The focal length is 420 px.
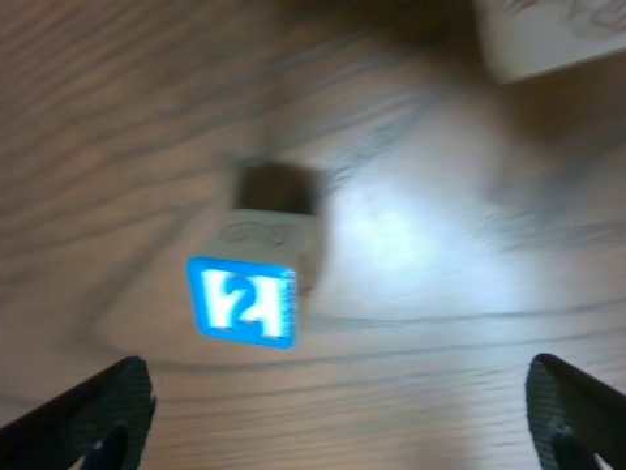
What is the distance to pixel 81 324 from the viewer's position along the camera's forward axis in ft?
0.621

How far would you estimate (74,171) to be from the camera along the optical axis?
0.494ft

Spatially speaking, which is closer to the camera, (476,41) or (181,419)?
(476,41)

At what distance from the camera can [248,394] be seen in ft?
0.601

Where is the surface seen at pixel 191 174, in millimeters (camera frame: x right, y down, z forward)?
(-39, -20, 139)

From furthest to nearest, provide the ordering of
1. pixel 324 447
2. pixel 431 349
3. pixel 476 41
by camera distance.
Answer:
1. pixel 324 447
2. pixel 431 349
3. pixel 476 41

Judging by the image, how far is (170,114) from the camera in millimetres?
131

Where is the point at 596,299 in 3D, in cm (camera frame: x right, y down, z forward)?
(8.6, 1.9, 12.3)

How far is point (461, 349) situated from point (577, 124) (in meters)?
0.080

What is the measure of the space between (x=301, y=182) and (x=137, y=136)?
5.5 cm

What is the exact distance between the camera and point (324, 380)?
16.8 cm

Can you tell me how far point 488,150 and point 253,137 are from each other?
67mm

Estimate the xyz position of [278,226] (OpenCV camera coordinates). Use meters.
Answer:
(-0.010, -0.003, 0.129)

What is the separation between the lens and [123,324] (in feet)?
0.597

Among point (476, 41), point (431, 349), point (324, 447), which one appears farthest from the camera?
point (324, 447)

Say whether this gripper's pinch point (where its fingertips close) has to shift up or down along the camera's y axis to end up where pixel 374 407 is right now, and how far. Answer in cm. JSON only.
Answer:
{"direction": "down", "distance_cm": 3.5}

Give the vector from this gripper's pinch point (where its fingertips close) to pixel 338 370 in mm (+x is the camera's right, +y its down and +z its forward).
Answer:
(6, 18, 68)

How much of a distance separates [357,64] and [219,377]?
138 millimetres

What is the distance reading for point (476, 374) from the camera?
14.8 cm

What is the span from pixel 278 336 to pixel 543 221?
83 millimetres

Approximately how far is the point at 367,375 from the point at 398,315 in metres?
0.032

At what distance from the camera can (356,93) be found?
11.4cm

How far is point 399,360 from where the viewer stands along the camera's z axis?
0.504 ft

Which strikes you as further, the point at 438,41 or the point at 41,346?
the point at 41,346

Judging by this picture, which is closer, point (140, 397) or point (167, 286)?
point (140, 397)

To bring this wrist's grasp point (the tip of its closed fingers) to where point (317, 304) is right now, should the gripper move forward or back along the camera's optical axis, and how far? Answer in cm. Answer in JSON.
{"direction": "forward", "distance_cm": 5.6}

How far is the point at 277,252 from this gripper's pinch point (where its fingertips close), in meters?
0.041
